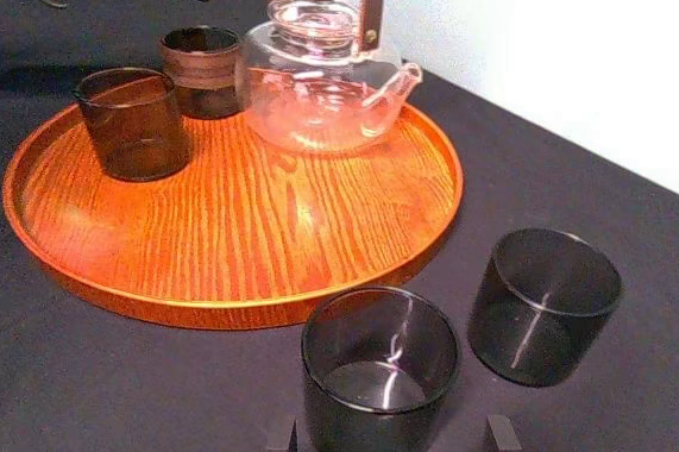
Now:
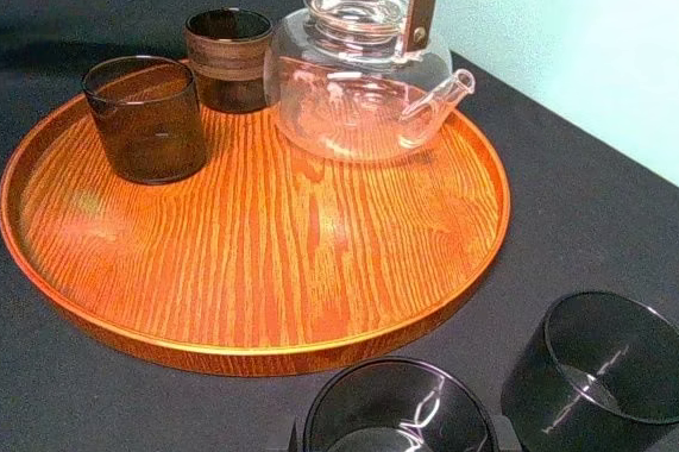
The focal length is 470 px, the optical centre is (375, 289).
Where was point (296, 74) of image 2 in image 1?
[265, 78]
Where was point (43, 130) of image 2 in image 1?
[35, 140]
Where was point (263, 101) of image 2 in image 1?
[236, 106]
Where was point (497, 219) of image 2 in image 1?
[452, 192]
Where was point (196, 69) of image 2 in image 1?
[173, 80]
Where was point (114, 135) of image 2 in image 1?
[105, 140]
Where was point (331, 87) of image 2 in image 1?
[297, 87]
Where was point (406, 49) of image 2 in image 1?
[360, 49]
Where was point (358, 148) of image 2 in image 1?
[325, 141]
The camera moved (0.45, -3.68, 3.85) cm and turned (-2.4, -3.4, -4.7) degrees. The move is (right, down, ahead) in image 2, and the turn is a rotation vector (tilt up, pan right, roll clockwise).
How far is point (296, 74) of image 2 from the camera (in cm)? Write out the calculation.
Match in image 1: (265, 78)
Lens distortion: small
Without the rotation = (265, 78) rotated by (2.4, 3.4, 4.7) degrees = (311, 49)
Parallax in y = 49 - 74 = -25 px
Pixels from centre = 49 - 289 = -240 px
Depth = (focal length × move down - pixels from centre × move ahead) / parallax = (470 × (-3.68) - (-240) × 3.85) / (-25) = (-1729.6 - (-924)) / (-25) = -805.6 / (-25) = 32.2 cm
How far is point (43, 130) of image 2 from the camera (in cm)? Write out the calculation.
Match in image 1: (35, 140)
Lens distortion: small
Without the rotation = (35, 140) rotated by (2.4, 3.4, 4.7) degrees = (85, 99)
Parallax in x = 85 - 43 = 42 px
Pixels from centre = 85 - 375 = -290 px
Depth = (focal length × move right - pixels from centre × move ahead) / parallax = (470 × 0.45 - (-290) × 3.85) / 42 = (211.5 - (-1116.5)) / 42 = 1328 / 42 = 31.6 cm
